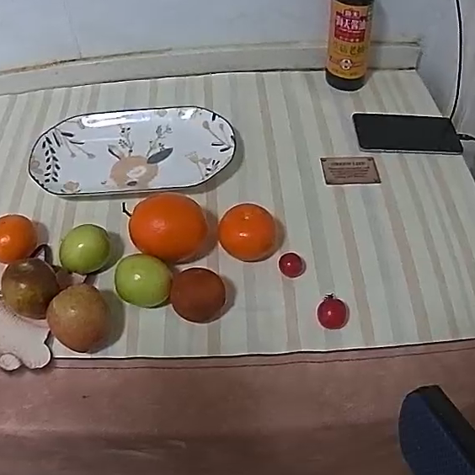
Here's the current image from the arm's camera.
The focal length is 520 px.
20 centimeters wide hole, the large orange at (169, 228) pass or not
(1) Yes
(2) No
1
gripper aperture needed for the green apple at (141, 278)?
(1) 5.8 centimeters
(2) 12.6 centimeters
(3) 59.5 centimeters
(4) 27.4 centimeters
1
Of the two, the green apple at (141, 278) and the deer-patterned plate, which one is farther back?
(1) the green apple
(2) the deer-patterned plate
2
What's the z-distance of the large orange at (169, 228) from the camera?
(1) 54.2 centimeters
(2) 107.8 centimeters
1
